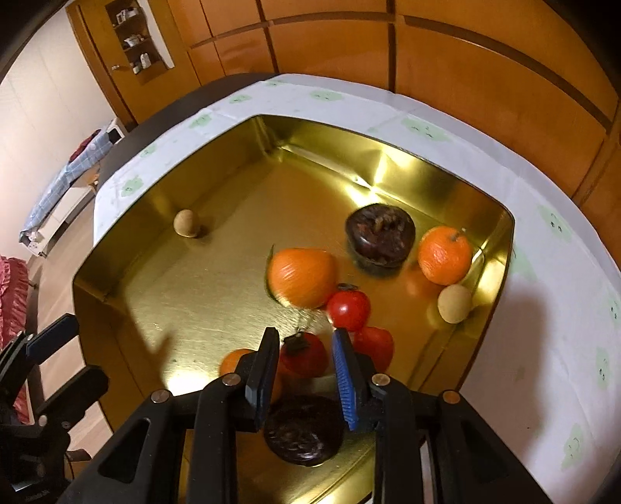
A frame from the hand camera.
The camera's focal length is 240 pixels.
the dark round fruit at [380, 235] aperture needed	4.7 centimeters
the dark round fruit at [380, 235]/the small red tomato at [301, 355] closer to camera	The small red tomato
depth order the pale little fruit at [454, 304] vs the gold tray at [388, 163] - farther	The gold tray
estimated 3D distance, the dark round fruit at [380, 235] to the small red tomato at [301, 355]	8.9 centimeters
